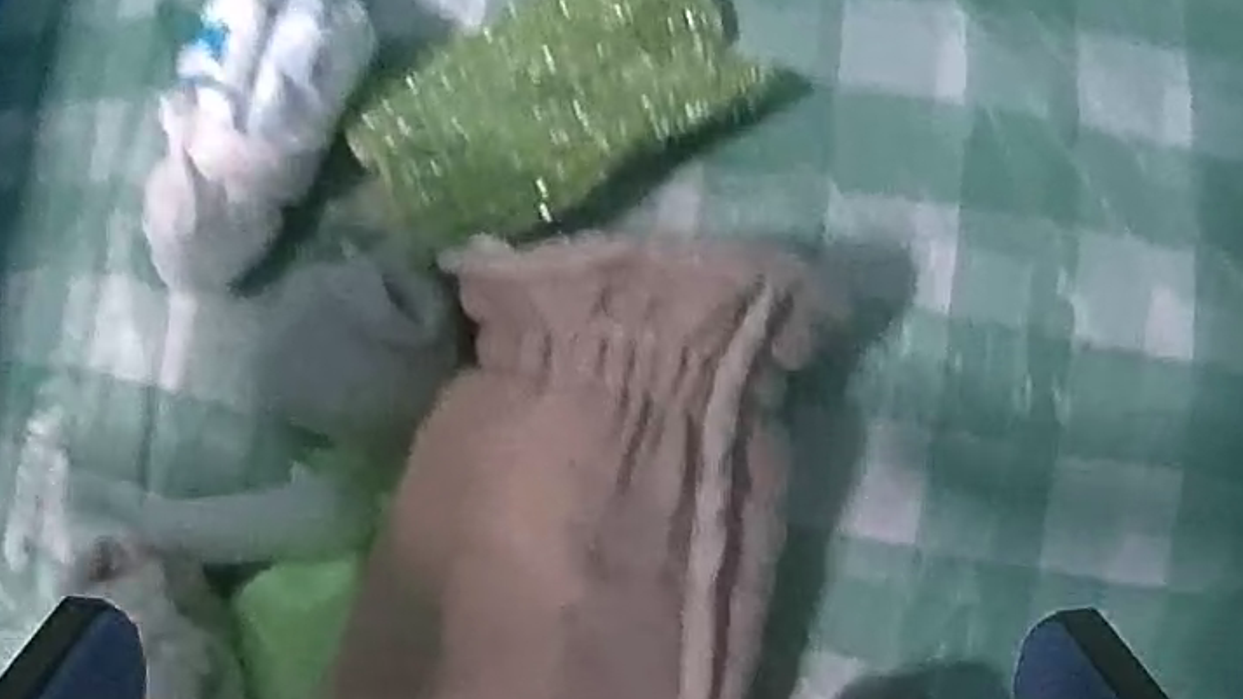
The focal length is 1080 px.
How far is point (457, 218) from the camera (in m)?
0.26
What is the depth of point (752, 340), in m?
0.22
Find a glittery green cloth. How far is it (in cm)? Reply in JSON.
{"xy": [567, 96], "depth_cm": 27.7}
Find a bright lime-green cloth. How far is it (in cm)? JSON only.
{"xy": [292, 610], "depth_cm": 26.3}
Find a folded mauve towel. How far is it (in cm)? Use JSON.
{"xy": [567, 654], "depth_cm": 21.6}
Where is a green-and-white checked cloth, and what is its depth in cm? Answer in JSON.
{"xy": [1229, 166], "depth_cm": 25.7}
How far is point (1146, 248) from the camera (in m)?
0.26
